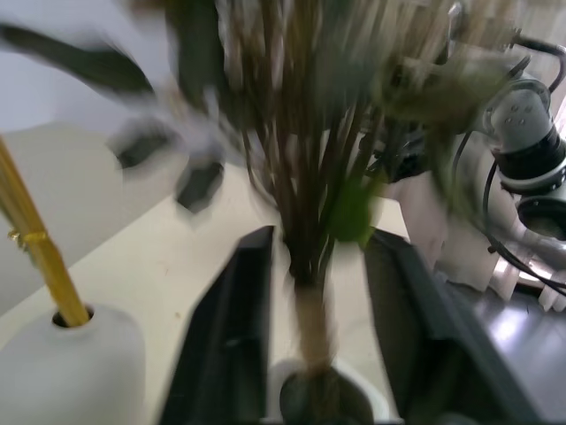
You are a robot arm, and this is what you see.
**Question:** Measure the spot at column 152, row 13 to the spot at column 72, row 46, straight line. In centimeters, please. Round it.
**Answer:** ~3 cm

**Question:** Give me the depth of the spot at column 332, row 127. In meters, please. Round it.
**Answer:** ~0.08 m

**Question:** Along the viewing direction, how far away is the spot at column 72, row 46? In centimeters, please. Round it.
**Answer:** ~10 cm

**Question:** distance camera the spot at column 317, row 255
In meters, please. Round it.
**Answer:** ~0.09 m

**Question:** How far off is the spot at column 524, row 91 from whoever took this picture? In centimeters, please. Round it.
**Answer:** ~29 cm

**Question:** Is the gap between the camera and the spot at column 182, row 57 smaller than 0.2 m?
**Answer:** yes

